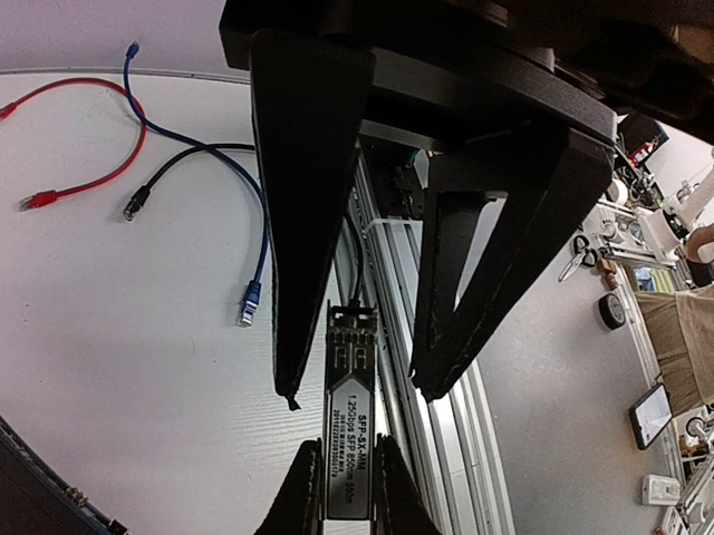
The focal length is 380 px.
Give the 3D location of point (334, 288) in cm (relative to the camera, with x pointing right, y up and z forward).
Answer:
(-1.3, -2.8, 39.6)

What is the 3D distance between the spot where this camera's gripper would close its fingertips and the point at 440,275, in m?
0.061

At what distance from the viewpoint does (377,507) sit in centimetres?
6.3

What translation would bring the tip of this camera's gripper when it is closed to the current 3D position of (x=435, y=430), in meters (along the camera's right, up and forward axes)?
(0.089, -0.116, 0.252)

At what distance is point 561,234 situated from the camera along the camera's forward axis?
8.1 cm

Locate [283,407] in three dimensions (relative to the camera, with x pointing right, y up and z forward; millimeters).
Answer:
(-55, -128, 314)

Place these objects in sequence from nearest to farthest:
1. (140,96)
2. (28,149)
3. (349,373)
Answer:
(349,373)
(28,149)
(140,96)

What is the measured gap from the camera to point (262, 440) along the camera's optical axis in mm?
293

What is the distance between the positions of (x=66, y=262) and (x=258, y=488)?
0.886 feet

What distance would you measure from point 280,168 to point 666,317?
1.184 metres

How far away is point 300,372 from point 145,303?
0.281 meters

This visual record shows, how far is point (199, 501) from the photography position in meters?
0.247

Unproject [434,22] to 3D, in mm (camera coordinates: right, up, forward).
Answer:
(16, 45, 60)

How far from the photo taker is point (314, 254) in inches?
2.89

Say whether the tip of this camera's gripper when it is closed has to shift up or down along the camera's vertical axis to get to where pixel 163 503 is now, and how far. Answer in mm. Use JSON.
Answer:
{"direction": "down", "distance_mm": 139}

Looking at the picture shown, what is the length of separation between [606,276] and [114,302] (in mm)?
756

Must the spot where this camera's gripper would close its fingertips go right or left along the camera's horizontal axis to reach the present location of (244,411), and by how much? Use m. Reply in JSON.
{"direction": "left", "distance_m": 0.086}

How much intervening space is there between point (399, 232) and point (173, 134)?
11.74 inches

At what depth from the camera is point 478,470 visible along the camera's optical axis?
0.334 meters

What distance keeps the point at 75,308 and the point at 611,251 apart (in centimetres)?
84.8

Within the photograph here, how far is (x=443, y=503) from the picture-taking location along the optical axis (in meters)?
0.307

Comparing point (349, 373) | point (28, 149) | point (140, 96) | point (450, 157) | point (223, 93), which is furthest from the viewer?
point (223, 93)

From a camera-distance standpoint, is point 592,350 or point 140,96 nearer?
point 140,96

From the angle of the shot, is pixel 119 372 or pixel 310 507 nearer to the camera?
pixel 310 507

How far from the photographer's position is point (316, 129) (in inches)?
2.48

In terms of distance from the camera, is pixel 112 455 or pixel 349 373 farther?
pixel 112 455

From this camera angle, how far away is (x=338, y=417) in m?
0.086
